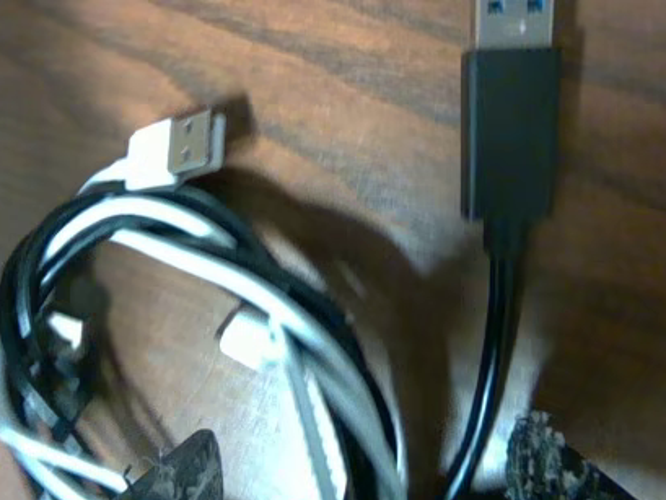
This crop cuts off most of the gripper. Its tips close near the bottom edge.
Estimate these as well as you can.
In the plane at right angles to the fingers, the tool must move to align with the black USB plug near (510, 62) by 2.6 centimetres right and 6.9 centimetres up.
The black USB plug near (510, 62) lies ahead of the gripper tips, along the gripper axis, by 2.2 centimetres.
